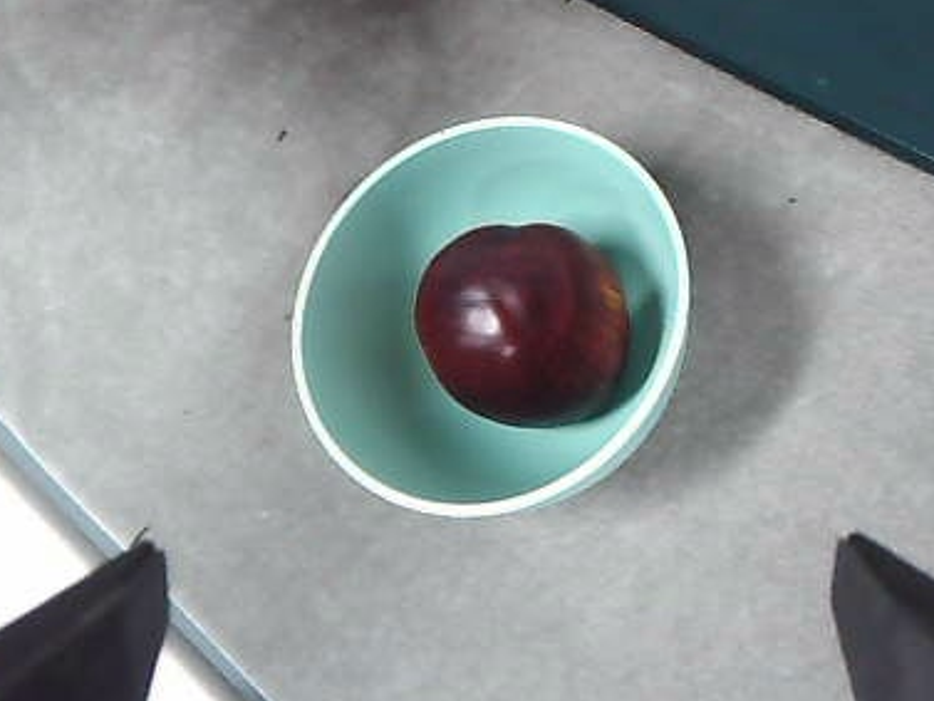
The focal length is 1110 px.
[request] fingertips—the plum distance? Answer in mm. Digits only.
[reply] 183
